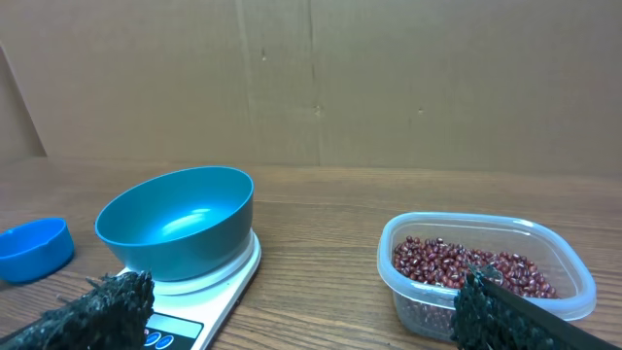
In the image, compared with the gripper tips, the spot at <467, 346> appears lower.
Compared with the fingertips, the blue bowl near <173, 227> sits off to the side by 17.7 cm to the left.
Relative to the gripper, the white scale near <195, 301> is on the left.
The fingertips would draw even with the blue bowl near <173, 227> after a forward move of 27.1 cm.
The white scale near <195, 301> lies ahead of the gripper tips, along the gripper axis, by 16.2 cm.
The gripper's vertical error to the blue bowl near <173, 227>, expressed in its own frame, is 16.2 cm down.
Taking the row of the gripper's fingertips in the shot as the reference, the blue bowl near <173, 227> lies above it.
